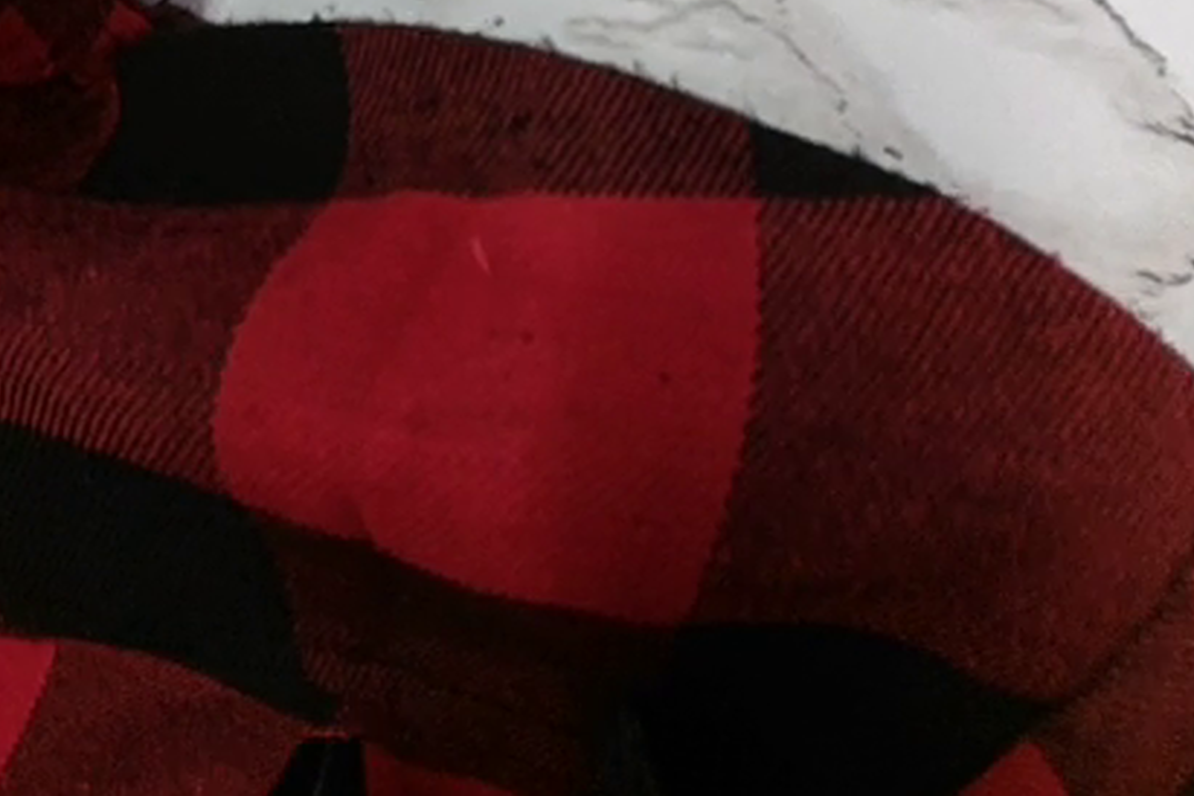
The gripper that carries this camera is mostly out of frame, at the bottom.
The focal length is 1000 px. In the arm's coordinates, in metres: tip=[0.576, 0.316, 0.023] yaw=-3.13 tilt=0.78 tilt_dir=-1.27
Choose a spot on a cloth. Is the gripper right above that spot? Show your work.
Cloth: pixel (207, 498)
Going straight down, the gripper lands at: (481, 773)
Error right in the image ≈ -0.020 m
Error up in the image ≈ 0.028 m
Image right, in the arm's axes = (cos(yaw), sin(yaw)) = (cos(-3.13), sin(-3.13)) = (-1.000, -0.012)
Image up, in the arm's axes = (-sin(yaw), cos(yaw)) = (0.012, -1.000)
Move = error right × image right + error up × image up = -0.020 × (-1.000, -0.012) + 0.028 × (0.012, -1.000) = (0.020, -0.028) m
Target = tip + move = (0.576, 0.316) + (0.020, -0.028) = (0.596, 0.288) m
Distance to move = √(0.020² + (-0.028)²) = 0.034 m
Lined up (within 0.02 m)? 0.034 ≥ 0.02, so no
